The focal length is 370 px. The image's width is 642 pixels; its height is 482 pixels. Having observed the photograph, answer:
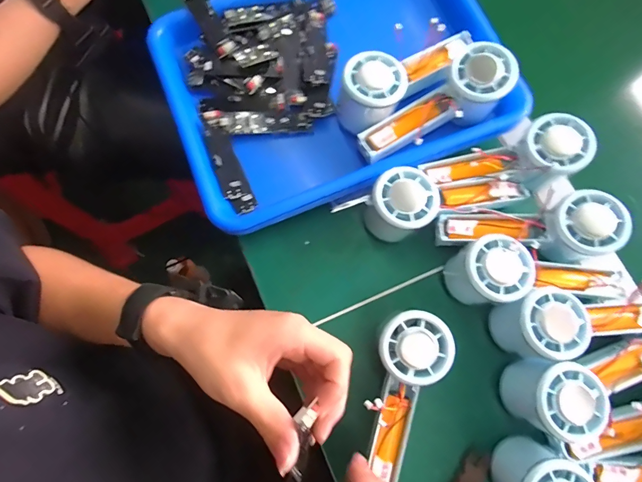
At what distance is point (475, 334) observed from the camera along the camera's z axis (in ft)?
1.179

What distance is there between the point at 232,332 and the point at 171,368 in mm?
119

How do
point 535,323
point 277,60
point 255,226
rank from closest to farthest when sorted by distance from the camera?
1. point 535,323
2. point 255,226
3. point 277,60

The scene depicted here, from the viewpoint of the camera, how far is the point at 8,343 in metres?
0.247

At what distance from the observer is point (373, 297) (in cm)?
36.7

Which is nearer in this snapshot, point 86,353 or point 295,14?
point 86,353

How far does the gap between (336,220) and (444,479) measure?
10.05 inches

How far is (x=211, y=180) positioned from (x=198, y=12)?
0.192 m

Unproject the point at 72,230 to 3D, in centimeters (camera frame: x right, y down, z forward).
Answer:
(-61.2, -2.7, 91.4)

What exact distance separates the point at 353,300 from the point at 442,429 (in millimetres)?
143

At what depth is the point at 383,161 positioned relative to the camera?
353 millimetres

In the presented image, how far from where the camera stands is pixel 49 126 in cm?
51.3

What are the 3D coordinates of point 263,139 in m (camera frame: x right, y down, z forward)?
(-0.059, -0.104, 0.383)

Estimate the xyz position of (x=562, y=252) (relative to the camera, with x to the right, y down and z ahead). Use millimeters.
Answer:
(225, 11, 346)

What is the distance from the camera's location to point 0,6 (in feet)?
1.317

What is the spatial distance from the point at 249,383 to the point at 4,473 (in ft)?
0.430

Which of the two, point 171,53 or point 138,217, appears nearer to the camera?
point 171,53

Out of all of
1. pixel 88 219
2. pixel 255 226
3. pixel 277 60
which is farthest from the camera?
pixel 88 219

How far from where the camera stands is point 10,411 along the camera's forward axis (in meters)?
0.213

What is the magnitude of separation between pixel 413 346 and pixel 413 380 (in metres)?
0.026

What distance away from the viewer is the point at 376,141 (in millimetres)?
356

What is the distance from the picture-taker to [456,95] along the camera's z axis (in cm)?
34.3

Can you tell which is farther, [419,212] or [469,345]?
[469,345]
